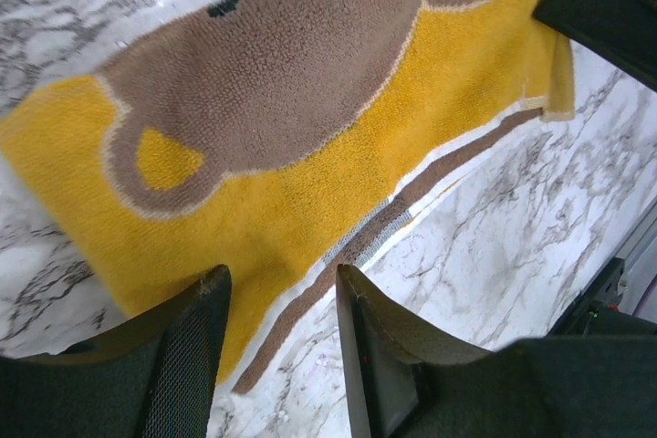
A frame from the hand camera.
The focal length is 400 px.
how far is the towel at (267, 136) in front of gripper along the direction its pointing 4.0 cm
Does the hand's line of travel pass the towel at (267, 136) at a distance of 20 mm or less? nope
